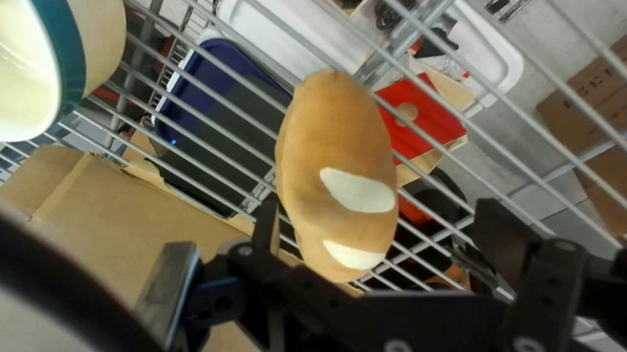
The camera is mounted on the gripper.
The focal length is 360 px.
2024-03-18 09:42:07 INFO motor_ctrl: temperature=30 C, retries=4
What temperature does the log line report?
30 C

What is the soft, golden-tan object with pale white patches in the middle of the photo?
A bread plushy

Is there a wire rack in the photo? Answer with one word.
Yes

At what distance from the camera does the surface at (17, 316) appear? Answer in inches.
It's 8.8 inches away.

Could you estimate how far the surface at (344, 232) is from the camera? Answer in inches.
Depth: 6.5 inches.

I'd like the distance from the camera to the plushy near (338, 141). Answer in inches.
It's about 6.4 inches away.

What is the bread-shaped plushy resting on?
A wire rack

